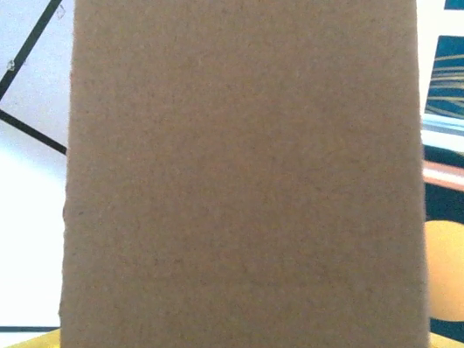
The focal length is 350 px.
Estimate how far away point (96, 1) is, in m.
0.058
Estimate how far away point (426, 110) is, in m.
0.661
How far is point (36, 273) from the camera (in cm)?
19.3
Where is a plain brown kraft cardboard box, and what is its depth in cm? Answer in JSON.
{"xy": [245, 260], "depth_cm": 5.5}
